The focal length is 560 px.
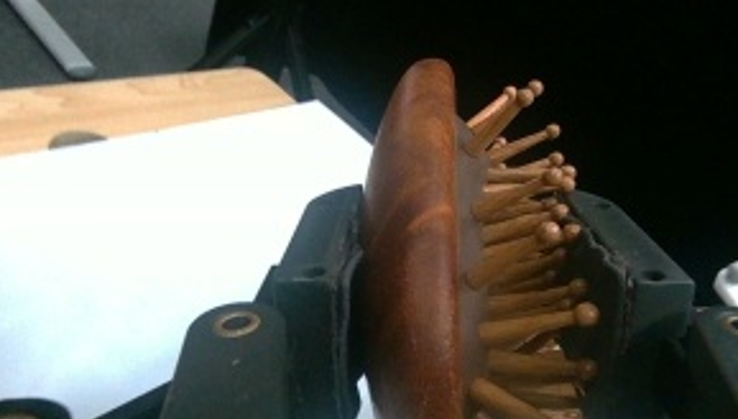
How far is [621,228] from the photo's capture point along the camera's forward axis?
89mm

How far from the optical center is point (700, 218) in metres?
0.98

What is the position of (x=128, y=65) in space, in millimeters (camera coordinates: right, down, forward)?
(-663, -401, 1586)

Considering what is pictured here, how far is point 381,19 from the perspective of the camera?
1339 mm

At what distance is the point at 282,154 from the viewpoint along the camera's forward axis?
514mm

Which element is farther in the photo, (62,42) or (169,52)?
(169,52)

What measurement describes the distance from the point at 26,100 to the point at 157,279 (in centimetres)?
21.8

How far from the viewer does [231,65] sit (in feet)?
4.97

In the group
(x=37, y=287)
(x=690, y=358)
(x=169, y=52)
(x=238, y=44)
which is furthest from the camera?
(x=169, y=52)

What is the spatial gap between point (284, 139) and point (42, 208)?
0.22 metres

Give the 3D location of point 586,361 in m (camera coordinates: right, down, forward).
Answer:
(0.033, 0.023, 0.081)

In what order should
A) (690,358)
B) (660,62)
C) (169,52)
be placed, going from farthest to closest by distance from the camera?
(169,52)
(660,62)
(690,358)

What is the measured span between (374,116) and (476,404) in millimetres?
1378

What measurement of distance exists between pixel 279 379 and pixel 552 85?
114.2 cm

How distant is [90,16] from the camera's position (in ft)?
5.52

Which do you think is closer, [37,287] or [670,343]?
[670,343]

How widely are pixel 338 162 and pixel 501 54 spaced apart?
2.449 ft

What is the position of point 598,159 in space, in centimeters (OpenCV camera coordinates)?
(45.9, -9.9, 107.6)

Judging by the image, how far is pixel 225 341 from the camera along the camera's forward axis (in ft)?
0.23

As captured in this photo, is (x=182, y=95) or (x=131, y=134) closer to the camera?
(x=131, y=134)

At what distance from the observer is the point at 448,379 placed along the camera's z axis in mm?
72

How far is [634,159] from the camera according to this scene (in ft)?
3.39

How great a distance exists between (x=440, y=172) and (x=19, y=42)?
168.9 cm
